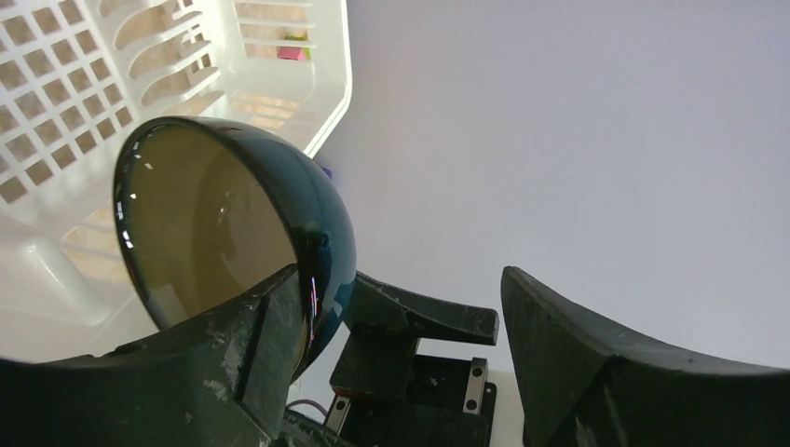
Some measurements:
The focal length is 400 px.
so is the dish rack located at x=114, y=62 left of the tool tip or what
A. No B. Yes
B.
Going 90 millimeters along the direction the fingers point: short of the dish rack located at x=114, y=62 still?
A. No B. Yes
B.
